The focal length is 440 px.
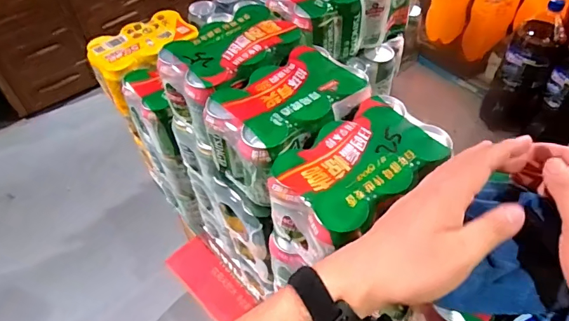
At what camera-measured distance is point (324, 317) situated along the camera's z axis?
0.321m

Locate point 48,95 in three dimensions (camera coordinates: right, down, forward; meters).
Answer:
(-1.367, -0.379, 2.562)

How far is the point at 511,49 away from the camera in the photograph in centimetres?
98.5

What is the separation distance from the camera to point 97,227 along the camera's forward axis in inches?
72.33

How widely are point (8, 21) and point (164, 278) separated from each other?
1517 mm

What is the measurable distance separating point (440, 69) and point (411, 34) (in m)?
0.151

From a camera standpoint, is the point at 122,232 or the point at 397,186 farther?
the point at 122,232

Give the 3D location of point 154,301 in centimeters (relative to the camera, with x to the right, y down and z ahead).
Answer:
(-52.2, 56.7, 176.6)

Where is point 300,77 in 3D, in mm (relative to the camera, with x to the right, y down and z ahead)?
(20, -108, 563)

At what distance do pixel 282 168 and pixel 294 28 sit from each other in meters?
0.263

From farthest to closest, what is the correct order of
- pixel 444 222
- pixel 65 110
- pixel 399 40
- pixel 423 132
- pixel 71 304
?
pixel 65 110
pixel 71 304
pixel 399 40
pixel 423 132
pixel 444 222

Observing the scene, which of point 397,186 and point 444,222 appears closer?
point 444,222

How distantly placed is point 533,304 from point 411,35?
1039 mm

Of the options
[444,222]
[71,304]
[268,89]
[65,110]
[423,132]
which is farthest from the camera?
[65,110]

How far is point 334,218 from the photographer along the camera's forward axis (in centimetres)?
42.6

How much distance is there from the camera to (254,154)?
50.1 centimetres

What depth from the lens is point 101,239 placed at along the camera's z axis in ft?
5.958

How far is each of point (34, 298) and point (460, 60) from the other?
1.801m

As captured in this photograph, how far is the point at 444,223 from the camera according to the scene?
1.048ft

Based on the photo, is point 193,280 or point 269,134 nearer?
point 269,134

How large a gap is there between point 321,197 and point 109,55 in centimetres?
56.5

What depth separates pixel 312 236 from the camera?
1.450 feet

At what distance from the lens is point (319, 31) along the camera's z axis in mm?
681
